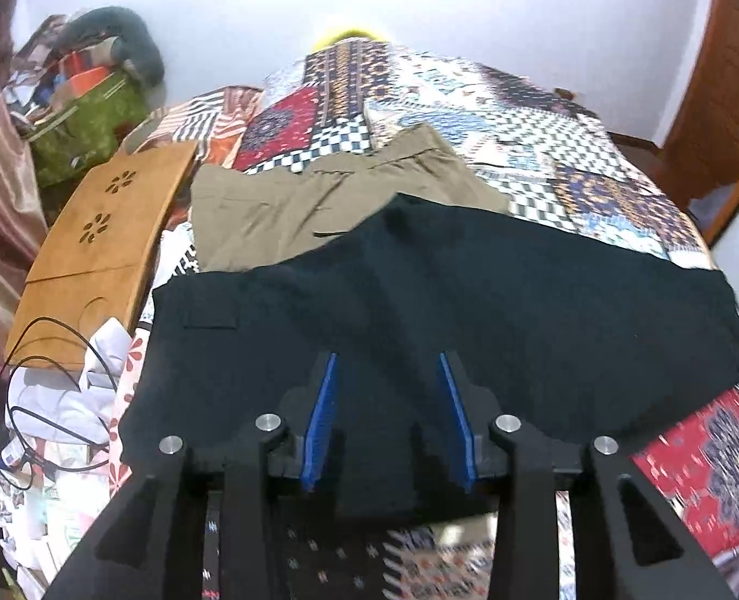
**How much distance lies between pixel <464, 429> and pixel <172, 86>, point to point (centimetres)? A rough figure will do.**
173 centimetres

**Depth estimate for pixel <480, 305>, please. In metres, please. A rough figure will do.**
0.22 metres

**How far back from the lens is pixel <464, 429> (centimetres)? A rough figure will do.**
8 centimetres

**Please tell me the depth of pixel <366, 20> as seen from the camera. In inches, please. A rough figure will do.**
41 inches

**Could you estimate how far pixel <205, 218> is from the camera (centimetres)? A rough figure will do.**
33 centimetres

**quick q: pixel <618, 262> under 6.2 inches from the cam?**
no

